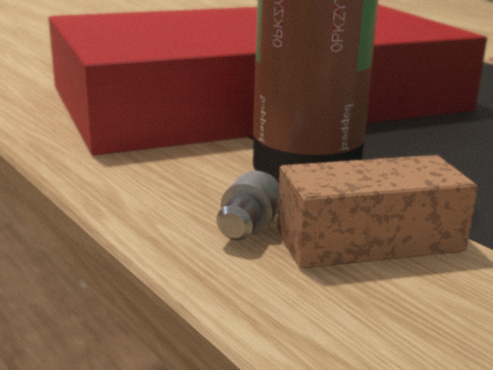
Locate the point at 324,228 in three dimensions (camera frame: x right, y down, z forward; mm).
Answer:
(26, 14, 226)

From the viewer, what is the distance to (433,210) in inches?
9.17

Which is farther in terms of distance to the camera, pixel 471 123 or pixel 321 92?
pixel 471 123

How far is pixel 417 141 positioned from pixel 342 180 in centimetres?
13.0

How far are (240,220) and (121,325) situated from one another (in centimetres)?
147.5

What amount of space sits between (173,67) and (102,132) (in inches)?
1.75

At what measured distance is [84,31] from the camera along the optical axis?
1.202 feet

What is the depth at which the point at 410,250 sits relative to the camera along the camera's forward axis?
0.779 ft

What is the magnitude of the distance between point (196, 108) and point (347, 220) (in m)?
0.128

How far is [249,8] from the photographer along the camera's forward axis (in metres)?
0.446

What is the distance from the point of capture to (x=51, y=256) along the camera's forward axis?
1934 millimetres

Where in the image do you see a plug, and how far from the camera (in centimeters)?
[248,205], 23.9 centimeters

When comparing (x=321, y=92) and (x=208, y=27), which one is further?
(x=208, y=27)

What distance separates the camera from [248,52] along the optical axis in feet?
1.082

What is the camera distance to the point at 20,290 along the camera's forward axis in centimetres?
177.2

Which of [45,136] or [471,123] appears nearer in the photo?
[45,136]

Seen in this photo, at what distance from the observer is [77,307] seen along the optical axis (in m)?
1.708

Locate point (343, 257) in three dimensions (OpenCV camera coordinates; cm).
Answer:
(3.3, 2.5, 23.2)
